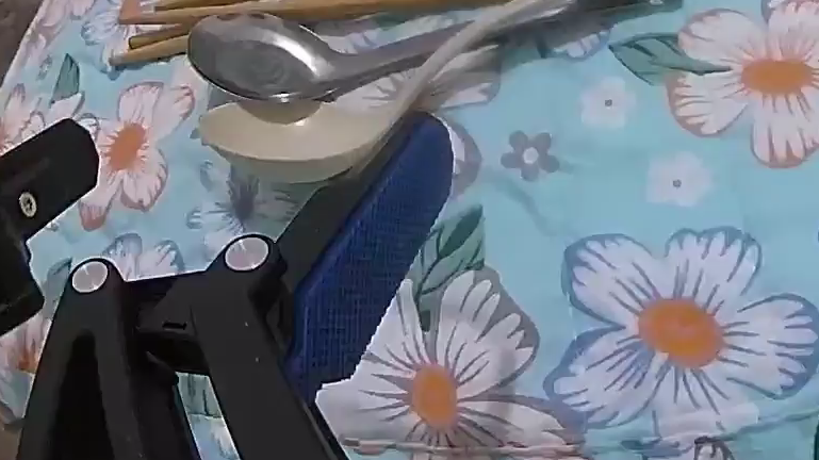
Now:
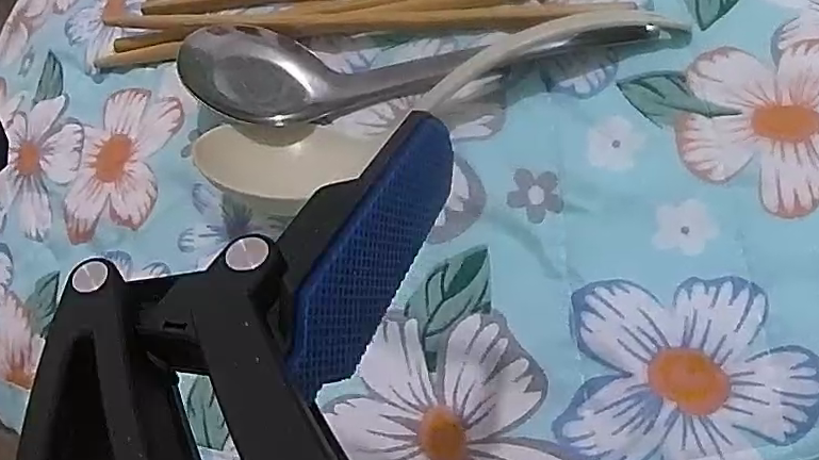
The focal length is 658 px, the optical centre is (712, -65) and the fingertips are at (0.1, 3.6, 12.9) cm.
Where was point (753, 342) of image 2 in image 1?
[746, 291]
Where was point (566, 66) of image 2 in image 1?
[560, 33]
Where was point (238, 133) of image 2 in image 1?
[245, 111]
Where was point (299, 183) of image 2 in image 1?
[305, 154]
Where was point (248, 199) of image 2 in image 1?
[257, 166]
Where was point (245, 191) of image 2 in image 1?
[254, 156]
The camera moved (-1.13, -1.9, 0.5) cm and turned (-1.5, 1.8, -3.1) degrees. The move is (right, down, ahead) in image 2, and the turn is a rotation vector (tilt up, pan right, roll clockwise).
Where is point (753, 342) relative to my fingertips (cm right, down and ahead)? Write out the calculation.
Same point in image 1: (746, 291)
Lens distortion: too large to triangulate
Depth by eye ≈ 14.8 cm
Right of the camera ≈ 1.1 cm
Down from the camera ≈ 10.6 cm
Offset = (right, down, depth) - fingertips = (1.1, 10.6, 14.8) - (0.1, 3.6, 12.9) = (1.0, 7.0, 1.9) cm
Would closing now pinch that exact spot? no
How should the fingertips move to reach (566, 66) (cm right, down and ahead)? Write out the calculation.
Same point in image 1: (560, 33)
Lens distortion: small
Corrected for the turn = (560, 33) rotated by (1.5, -1.8, 3.1) degrees = (534, 7)
Disparity in y = 7 - 66 = -59 px
Pixels from centre = 7 - (-65) = 72 px
Depth = (focal length · move down - pixels from centre · move ahead) / disparity = (658 · (-1.9) - 72 · 0.5) / (-59) = (-1250.2 - 36) / (-59) = -1286.2 / (-59) = 21.8 cm
Right of the camera ≈ -5.0 cm
Down from the camera ≈ 4.5 cm
Offset = (right, down, depth) - fingertips = (-5.0, 4.5, 21.8) - (0.1, 3.6, 12.9) = (-5.1, 0.9, 8.9) cm
Would closing now pinch that exact spot? no
